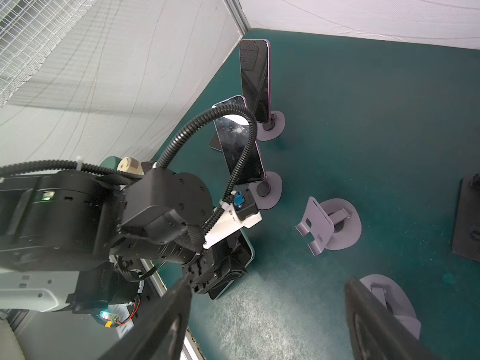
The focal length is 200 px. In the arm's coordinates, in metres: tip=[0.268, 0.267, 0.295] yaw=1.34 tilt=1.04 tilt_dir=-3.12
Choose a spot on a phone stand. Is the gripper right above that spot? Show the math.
Phone stand: at (265, 190)
Spot straight below the gripper: (336, 293)
Error right in the image ~ -0.113 m
Error up in the image ~ 0.183 m
Image right, in the arm's axes = (cos(yaw), sin(yaw)) = (cos(1.34), sin(1.34)) = (0.229, 0.973)
Image up, in the arm's axes = (-sin(yaw), cos(yaw)) = (-0.973, 0.229)
Move = error right * image right + error up * image up = -0.113 * (0.229, 0.973) + 0.183 * (-0.973, 0.229) = (-0.204, -0.068) m
New position = tip + move = (0.268, 0.267) + (-0.204, -0.068) = (0.064, 0.199) m
Distance to move = sqrt((-0.204)**2 + (-0.068)**2) = 0.215 m
Lined up (within 0.02 m)? 0.215 >= 0.02, so no
